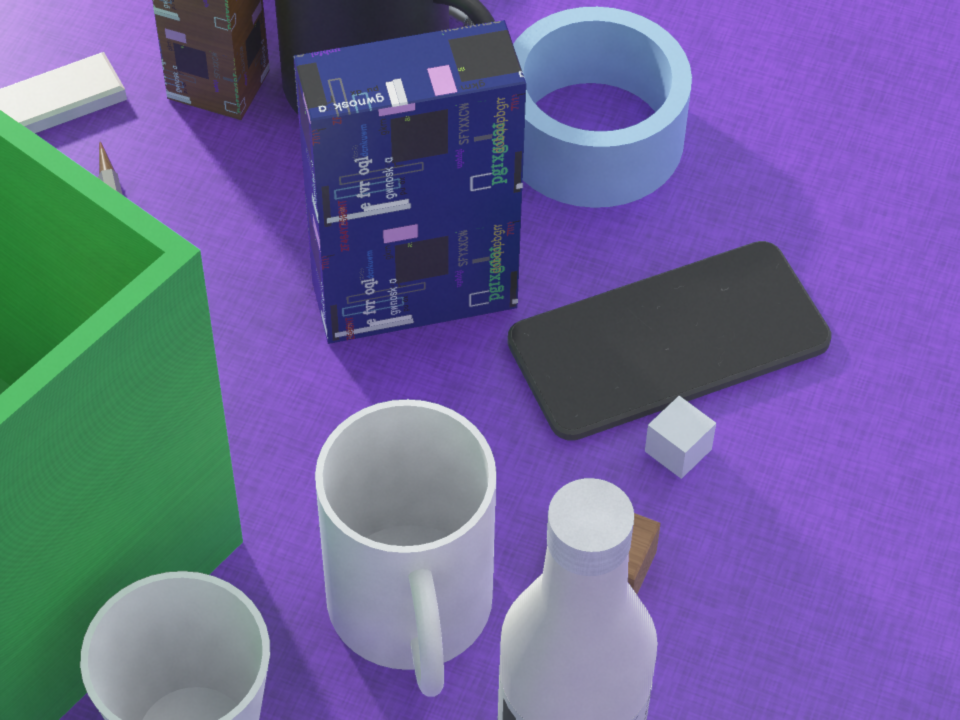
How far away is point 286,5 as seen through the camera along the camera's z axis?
45.00 inches

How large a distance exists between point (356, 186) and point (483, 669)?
0.736 feet

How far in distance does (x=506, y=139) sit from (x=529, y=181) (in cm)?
15.3

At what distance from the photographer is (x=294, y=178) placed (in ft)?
3.88

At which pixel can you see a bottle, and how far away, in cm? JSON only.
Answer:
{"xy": [580, 619], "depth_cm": 82.7}

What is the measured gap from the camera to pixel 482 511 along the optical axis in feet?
3.10

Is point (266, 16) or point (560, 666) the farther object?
point (266, 16)

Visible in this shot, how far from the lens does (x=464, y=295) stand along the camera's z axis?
3.659 feet

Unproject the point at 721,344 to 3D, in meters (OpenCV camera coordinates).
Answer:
(0.118, -0.008, 1.114)

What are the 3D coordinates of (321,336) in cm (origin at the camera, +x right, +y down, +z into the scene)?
(-7.8, -1.2, 112.4)

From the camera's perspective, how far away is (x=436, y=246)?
1078 mm

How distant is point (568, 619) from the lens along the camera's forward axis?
829 mm

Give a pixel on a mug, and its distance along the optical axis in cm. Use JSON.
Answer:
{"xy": [407, 501], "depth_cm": 104.1}

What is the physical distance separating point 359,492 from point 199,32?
27.9 cm

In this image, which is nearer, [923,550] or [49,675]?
[49,675]

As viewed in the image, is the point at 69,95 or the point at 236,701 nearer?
the point at 236,701

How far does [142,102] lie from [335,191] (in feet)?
0.74

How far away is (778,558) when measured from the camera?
41.51 inches

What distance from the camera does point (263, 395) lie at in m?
1.10
